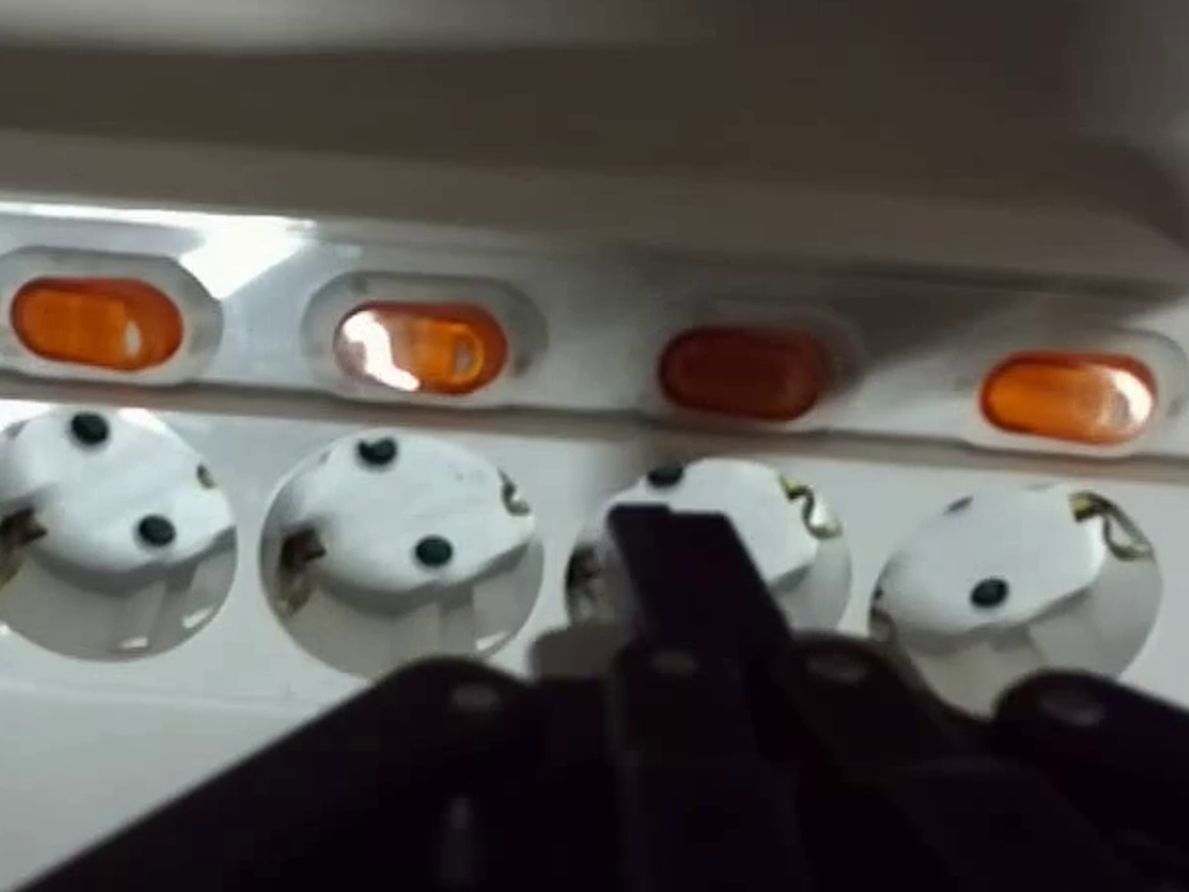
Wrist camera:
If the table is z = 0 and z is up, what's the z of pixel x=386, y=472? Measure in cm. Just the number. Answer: 2.3
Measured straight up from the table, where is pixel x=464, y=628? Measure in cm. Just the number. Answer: 3.0
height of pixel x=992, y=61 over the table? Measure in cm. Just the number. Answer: 0.0
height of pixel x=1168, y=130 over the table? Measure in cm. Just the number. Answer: 0.0
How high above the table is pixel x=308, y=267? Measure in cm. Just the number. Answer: 3.5
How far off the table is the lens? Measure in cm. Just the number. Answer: 20.9
